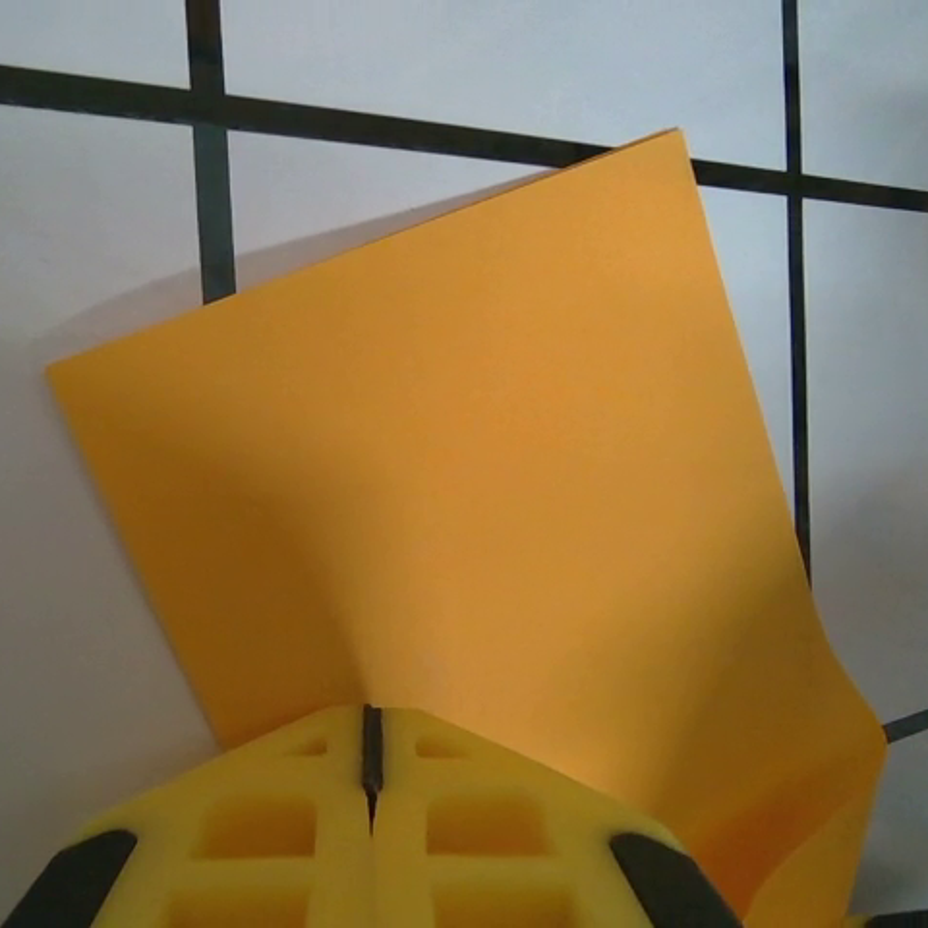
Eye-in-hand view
Q1. Check the distance from my fingertips to the paper @ [482, 464]. Use a full sentence.
A1. The distance separating the paper @ [482, 464] from the fingertips is 3.9 cm.

